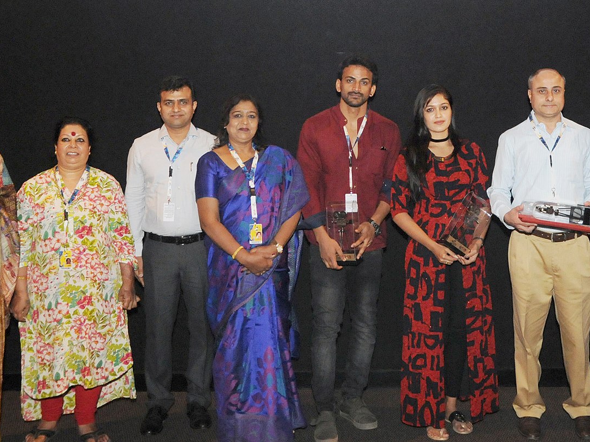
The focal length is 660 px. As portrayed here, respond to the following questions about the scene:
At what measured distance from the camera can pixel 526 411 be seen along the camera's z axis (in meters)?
3.47

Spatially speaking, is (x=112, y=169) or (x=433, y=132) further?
(x=112, y=169)

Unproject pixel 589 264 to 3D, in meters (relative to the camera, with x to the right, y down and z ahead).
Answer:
(1.49, 0.22, 3.31)

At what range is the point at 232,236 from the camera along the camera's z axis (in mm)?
3100

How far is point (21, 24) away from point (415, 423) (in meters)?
3.35

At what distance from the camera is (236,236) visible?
3.11m

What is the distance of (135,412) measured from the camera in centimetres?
391

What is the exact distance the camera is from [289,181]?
320 centimetres

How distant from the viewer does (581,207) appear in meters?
3.14

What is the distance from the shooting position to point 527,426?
3.38 m

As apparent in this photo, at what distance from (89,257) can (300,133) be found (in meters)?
1.43

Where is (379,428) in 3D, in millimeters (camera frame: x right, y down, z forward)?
(461, 1126, 3564)

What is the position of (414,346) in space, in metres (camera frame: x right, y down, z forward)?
(0.60, 0.63, 3.29)

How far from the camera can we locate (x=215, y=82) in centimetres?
414

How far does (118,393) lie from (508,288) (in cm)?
249

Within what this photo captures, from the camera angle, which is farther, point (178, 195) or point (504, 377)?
point (504, 377)

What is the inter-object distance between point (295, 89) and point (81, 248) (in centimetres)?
168

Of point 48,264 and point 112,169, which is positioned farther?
point 112,169

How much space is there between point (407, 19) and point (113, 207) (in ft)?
6.99

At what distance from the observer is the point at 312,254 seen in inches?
137

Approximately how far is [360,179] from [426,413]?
49.0 inches
